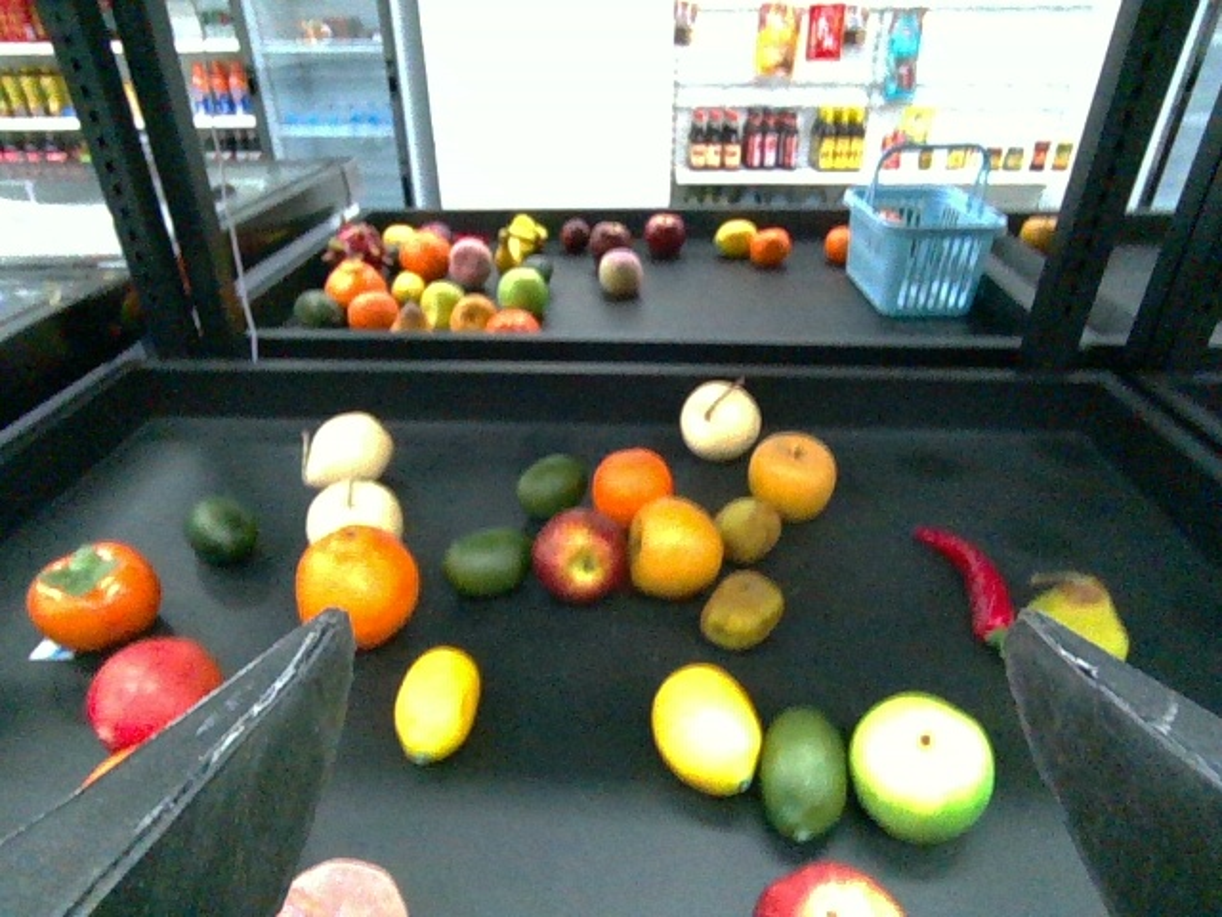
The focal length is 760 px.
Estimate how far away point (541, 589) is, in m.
0.70
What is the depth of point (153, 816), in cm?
6.5
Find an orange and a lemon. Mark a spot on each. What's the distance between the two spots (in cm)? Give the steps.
Orange: at (358, 568), depth ~ 61.6 cm
Lemon: at (707, 721), depth ~ 51.6 cm
Gap across the image ~ 28.5 cm
Depth gap = 61.6 - 51.6 = 10.0 cm
Straight-line distance = sqrt(gap across the image**2 + depth gap**2) = sqrt(28.5**2 + 10.0**2) = 30.2 cm
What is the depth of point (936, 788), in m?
0.46
